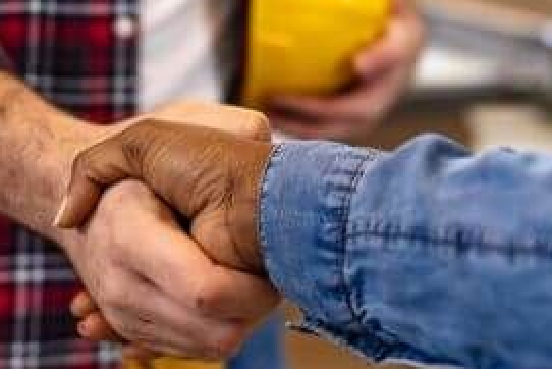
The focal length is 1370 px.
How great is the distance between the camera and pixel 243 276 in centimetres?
56

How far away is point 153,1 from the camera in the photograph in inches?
33.7

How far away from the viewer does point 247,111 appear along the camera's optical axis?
0.61 m

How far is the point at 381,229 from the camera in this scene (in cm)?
46

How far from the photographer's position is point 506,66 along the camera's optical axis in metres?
2.05

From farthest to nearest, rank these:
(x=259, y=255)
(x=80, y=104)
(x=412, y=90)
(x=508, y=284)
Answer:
(x=412, y=90), (x=80, y=104), (x=259, y=255), (x=508, y=284)

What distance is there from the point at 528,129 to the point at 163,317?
140cm

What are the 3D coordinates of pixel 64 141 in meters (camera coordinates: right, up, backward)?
(-0.10, 0.02, -0.65)

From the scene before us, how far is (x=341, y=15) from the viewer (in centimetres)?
91

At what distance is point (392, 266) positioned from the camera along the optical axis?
460 millimetres

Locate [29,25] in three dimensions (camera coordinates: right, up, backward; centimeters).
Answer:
(-14, 9, -81)

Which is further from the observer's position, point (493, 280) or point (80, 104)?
point (80, 104)

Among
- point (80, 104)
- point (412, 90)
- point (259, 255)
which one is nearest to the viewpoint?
point (259, 255)

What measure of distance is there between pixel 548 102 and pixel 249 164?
1.53 meters

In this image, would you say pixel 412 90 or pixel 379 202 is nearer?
pixel 379 202

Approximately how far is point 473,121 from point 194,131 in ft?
4.38

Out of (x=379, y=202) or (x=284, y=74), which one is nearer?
(x=379, y=202)

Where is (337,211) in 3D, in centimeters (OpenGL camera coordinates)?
(2, -1, -48)

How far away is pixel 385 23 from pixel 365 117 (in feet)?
0.22

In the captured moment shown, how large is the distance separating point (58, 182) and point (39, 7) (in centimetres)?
20

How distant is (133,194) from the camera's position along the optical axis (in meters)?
0.59

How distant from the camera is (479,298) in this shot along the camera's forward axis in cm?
43
